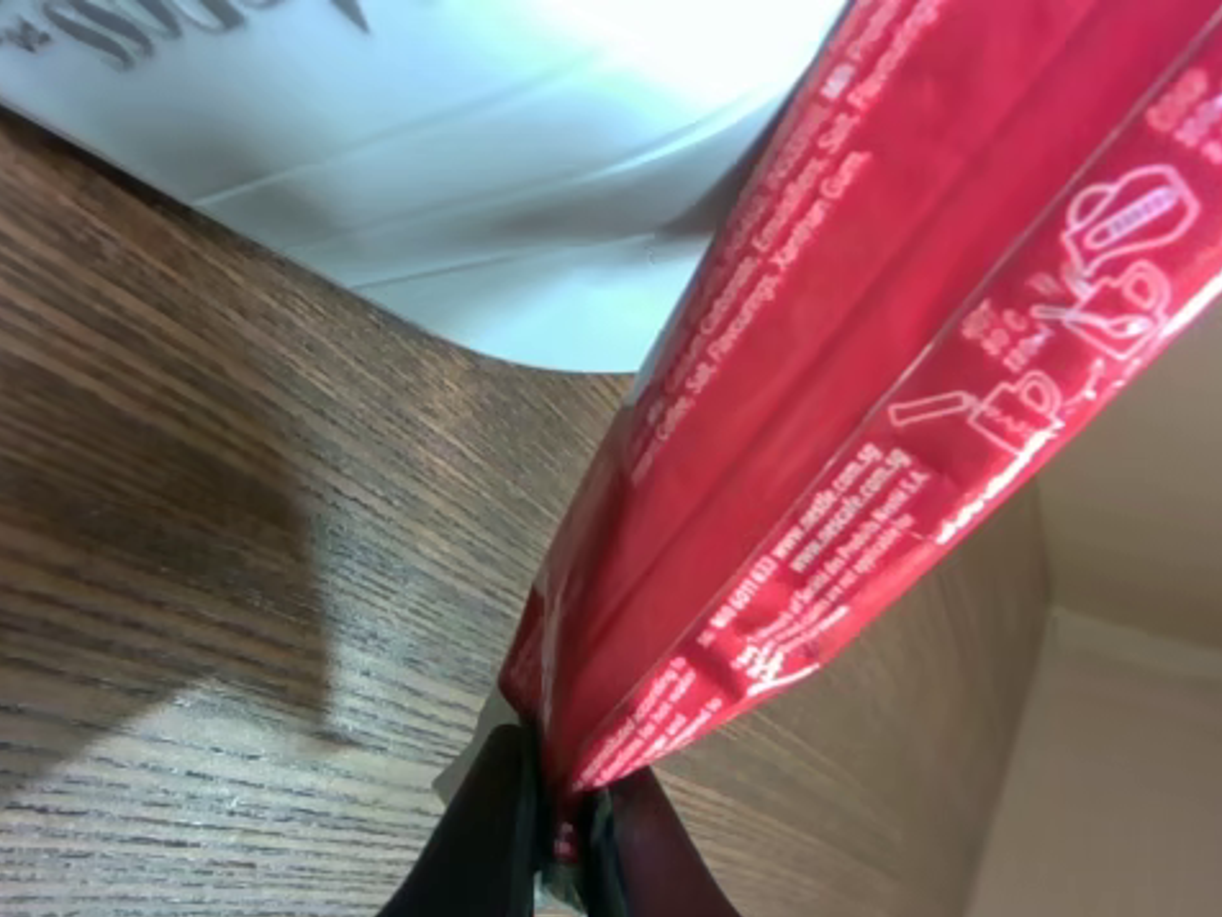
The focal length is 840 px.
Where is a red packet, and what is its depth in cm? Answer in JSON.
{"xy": [1043, 163], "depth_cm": 5.2}
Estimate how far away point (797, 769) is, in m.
0.275
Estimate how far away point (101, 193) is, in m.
0.079
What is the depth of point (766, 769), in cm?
25.1
